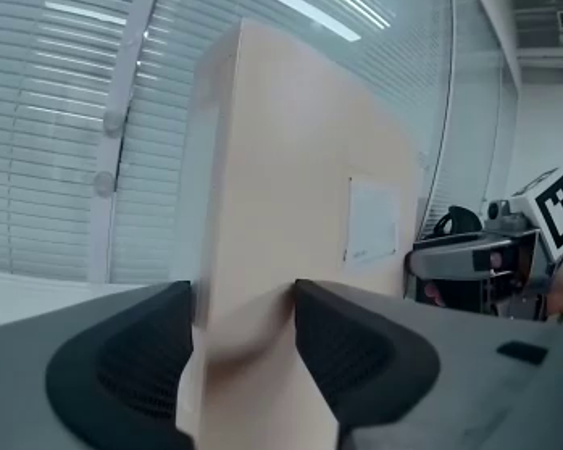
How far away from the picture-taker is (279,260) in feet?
0.372

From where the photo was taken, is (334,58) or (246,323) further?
(334,58)

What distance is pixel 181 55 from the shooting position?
1.046 feet

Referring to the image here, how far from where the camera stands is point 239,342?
0.112 meters

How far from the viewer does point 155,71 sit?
308 millimetres

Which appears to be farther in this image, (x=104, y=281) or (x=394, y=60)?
(x=394, y=60)

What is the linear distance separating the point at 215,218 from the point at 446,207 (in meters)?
1.288

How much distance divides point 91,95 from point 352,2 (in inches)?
25.42

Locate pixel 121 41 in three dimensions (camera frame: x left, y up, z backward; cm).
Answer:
(23.8, 26.7, -24.6)

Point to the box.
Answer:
[294,187]

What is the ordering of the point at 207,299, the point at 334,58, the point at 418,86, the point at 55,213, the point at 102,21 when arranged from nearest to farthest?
the point at 207,299 → the point at 102,21 → the point at 55,213 → the point at 334,58 → the point at 418,86

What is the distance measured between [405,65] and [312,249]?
2.700ft

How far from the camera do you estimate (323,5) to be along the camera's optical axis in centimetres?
41.8

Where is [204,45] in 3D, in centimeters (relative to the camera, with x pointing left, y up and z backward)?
(13.0, 30.8, -33.2)

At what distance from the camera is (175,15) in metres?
0.282

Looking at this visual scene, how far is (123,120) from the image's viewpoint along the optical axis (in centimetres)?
29.4

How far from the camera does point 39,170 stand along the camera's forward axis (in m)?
0.263

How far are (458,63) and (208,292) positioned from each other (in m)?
1.349
